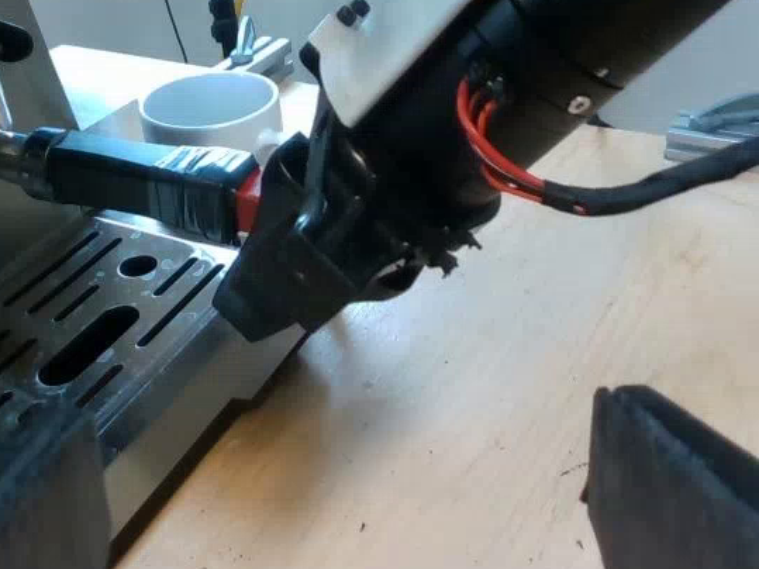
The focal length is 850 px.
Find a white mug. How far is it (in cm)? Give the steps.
Pixel: (210, 110)
Edge pixels: (140, 102), (280, 115)
Apparent size = sqrt((280 - 140)^2 + (115 - 102)^2) = 141 px
Actual size ≈ 8.2 cm
Depth = focal length * actual size / apparent size = 850 * 8.2 / 141 = 49.4 cm
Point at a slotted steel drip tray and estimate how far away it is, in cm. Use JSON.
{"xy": [27, 335], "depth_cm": 38.2}
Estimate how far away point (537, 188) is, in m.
0.214
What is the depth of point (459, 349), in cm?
43.6
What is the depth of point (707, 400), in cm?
39.4
